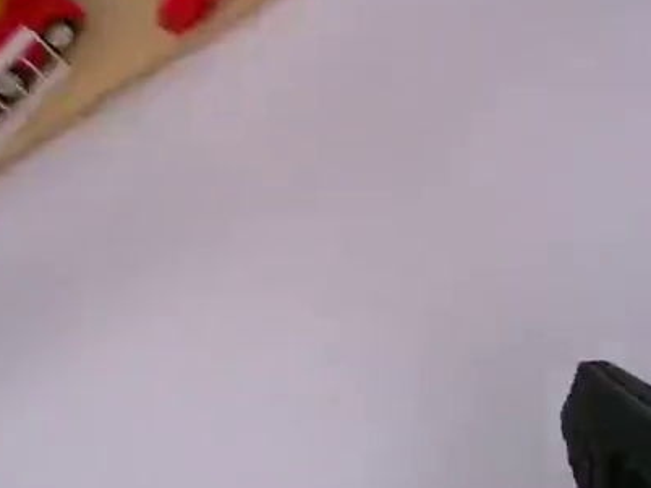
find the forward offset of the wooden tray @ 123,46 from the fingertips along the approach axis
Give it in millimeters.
359 mm in the pointing direction.
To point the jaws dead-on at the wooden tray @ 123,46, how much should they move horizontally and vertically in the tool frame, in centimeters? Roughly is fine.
It's 10 cm to the left and 4 cm down in the gripper's frame.
